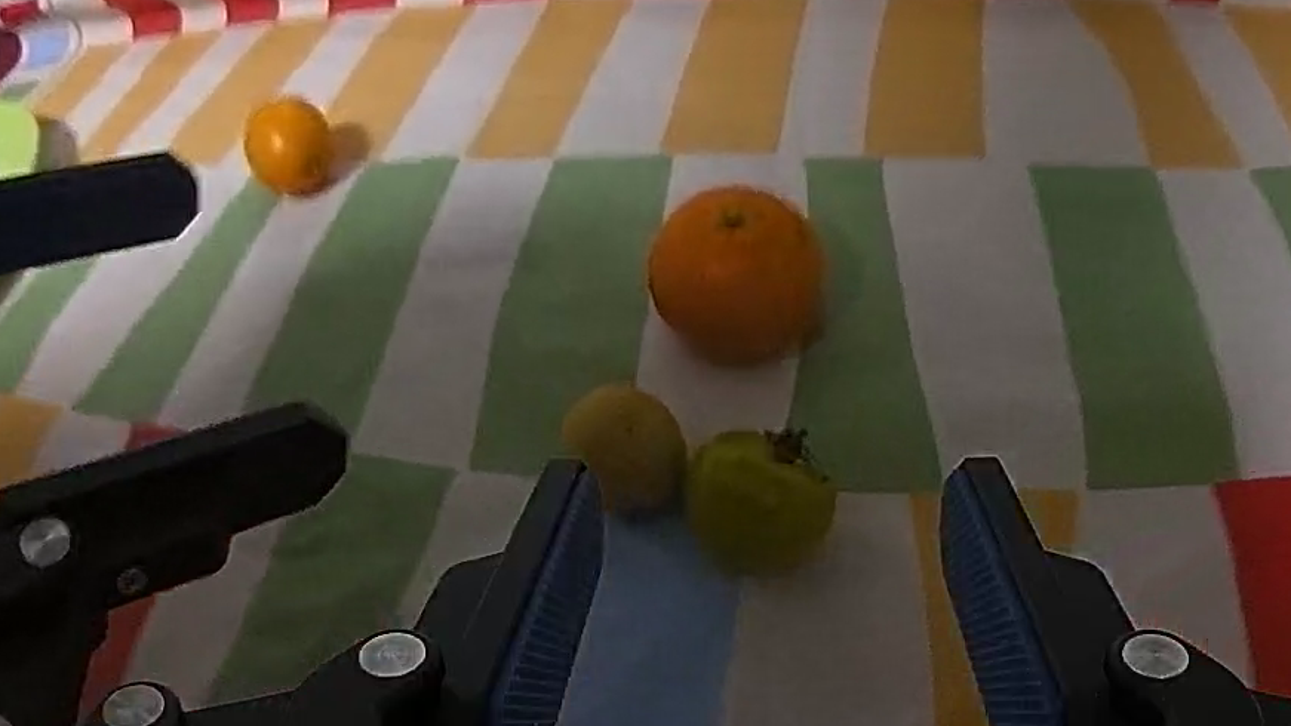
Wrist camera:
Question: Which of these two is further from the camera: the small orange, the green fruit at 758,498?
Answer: small orange

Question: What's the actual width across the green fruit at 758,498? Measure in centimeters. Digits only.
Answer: 3.0

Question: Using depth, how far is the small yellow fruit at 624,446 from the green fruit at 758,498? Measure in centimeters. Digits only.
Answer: 3.0

